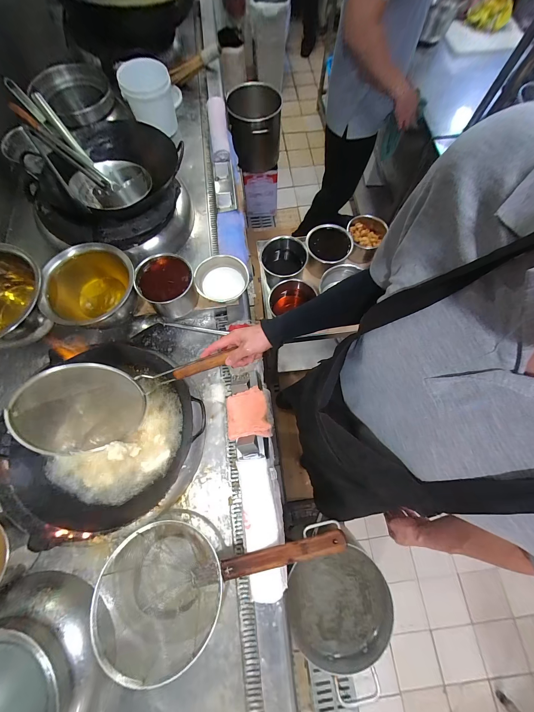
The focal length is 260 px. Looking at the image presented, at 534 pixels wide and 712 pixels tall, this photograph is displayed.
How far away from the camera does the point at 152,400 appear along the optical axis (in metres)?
0.696

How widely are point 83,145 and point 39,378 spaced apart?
918 mm

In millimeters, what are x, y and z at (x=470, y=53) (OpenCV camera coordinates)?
(877, -1303, 1106)

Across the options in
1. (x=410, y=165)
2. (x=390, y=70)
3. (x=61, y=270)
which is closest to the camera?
(x=61, y=270)

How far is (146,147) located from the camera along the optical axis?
3.301 ft

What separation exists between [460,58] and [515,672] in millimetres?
2685

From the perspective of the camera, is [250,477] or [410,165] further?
[410,165]

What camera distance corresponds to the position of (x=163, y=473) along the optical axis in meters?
0.656

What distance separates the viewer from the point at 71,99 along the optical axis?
1120 mm

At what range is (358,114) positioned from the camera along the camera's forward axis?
3.208 feet

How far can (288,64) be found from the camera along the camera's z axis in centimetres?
190.5

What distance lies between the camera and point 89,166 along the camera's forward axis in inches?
34.31

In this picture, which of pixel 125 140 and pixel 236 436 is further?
pixel 125 140

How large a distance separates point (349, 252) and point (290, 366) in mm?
678

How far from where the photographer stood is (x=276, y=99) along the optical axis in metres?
1.577

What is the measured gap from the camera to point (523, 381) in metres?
0.182

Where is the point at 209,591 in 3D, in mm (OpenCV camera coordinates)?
(-152, 621, 679)

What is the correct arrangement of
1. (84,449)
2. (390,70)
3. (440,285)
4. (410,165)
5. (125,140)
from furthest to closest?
(410,165)
(125,140)
(390,70)
(84,449)
(440,285)

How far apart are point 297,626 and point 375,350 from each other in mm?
921

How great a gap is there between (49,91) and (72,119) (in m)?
0.213

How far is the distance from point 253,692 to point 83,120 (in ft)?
6.509

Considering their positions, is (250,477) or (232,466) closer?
(250,477)

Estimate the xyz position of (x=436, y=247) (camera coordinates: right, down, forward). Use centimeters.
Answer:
(15.9, -10.2, 24.2)
